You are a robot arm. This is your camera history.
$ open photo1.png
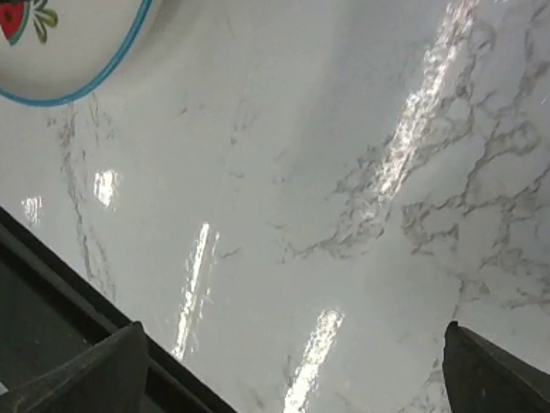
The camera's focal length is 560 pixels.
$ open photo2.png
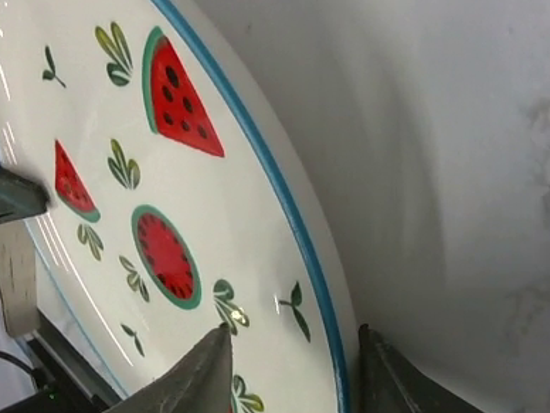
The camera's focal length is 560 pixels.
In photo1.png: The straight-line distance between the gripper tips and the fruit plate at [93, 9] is seventeen centimetres.
